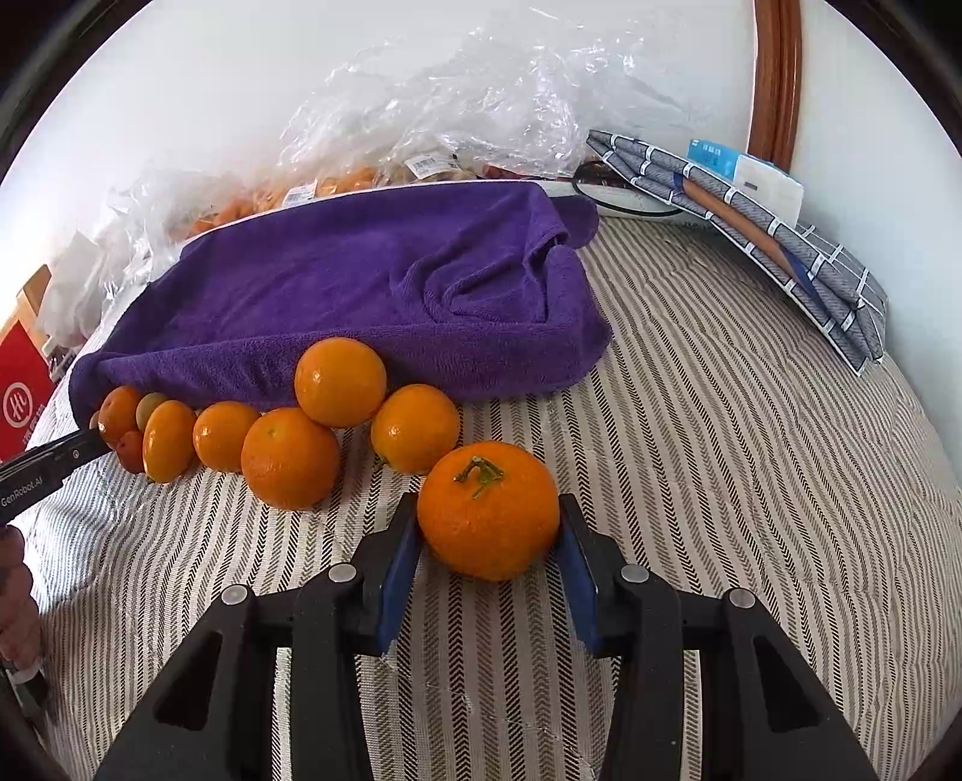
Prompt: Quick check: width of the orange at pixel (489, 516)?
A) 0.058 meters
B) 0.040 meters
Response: B)

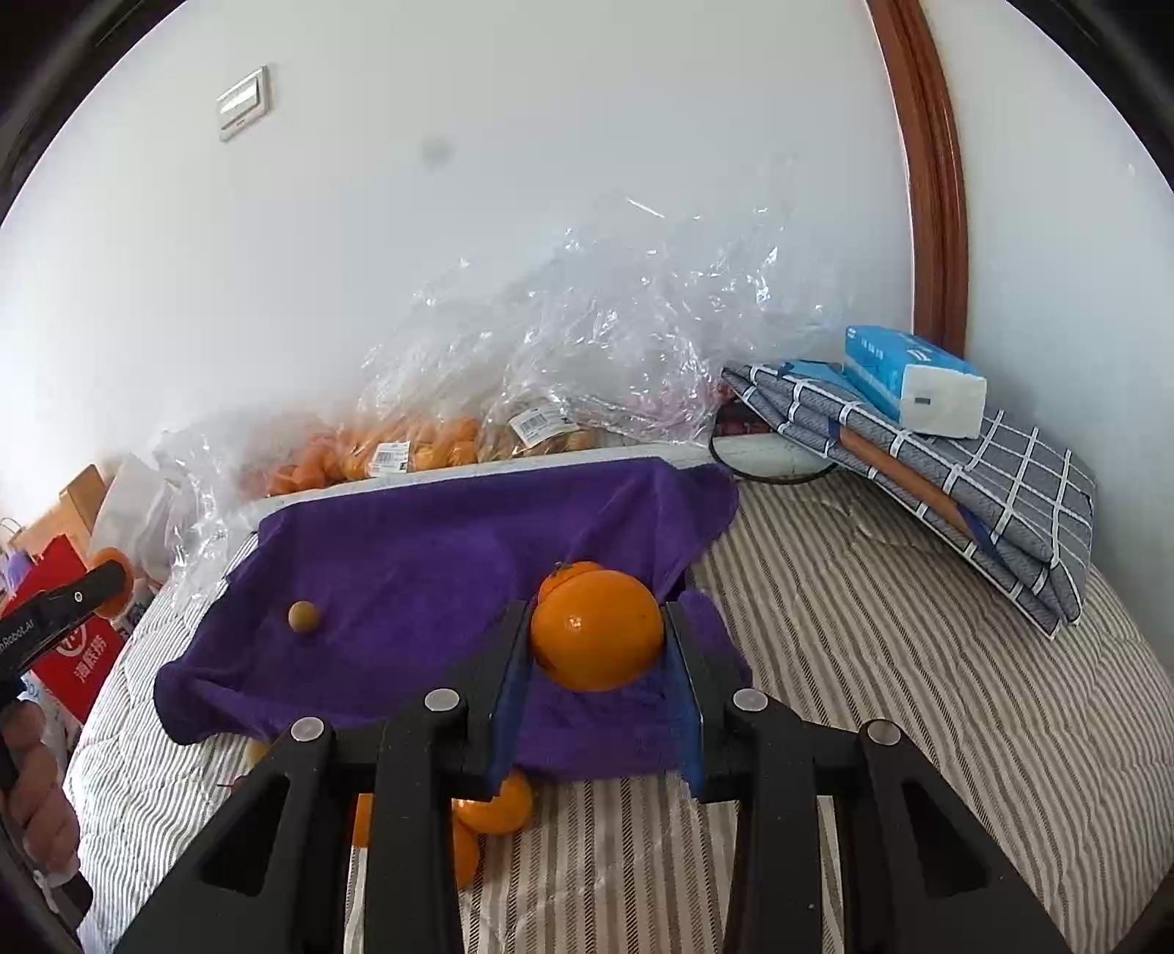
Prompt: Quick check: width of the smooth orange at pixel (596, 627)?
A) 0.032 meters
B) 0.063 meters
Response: A)

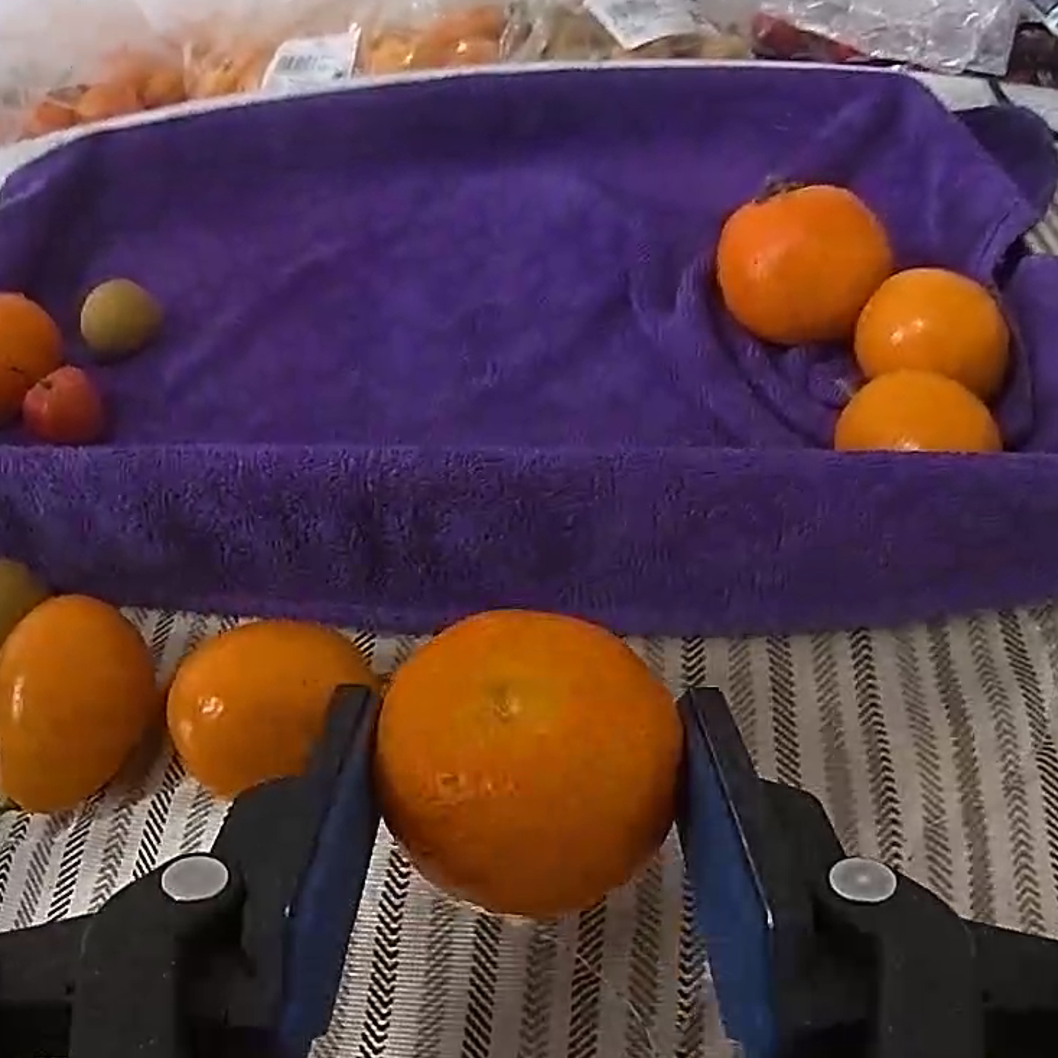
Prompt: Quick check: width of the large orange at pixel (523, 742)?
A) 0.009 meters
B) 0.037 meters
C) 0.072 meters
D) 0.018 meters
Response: B)

